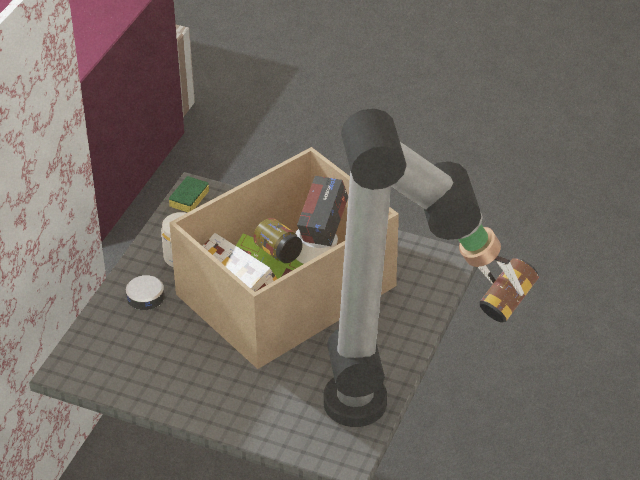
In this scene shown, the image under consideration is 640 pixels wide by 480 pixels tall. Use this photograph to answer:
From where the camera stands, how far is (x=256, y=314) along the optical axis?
3413 millimetres

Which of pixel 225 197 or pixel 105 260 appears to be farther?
pixel 105 260

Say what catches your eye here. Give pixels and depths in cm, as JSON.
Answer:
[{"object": "can", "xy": [507, 293], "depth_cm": 324.9}, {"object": "sponge", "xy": [188, 194], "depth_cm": 390.5}]

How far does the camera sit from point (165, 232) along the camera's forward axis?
12.131 feet

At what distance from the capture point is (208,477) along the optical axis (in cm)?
446.8

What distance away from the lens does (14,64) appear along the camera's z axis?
11.953ft

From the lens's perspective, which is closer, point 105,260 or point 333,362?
point 333,362

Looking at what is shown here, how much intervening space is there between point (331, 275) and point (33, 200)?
0.824 m

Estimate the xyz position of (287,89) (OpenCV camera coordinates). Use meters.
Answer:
(-0.115, -0.530, 5.749)

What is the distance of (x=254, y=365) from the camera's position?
3.528 meters

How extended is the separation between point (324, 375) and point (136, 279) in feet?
1.642

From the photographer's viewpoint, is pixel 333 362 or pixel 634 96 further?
pixel 634 96

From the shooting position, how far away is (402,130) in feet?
18.291

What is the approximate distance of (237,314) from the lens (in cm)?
347.9

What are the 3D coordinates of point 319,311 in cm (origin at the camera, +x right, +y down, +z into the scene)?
(-0.1, 15.6, 356.1)

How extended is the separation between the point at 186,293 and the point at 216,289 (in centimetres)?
15.8

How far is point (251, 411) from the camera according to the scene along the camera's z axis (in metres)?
3.435

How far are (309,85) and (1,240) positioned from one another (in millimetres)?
2158
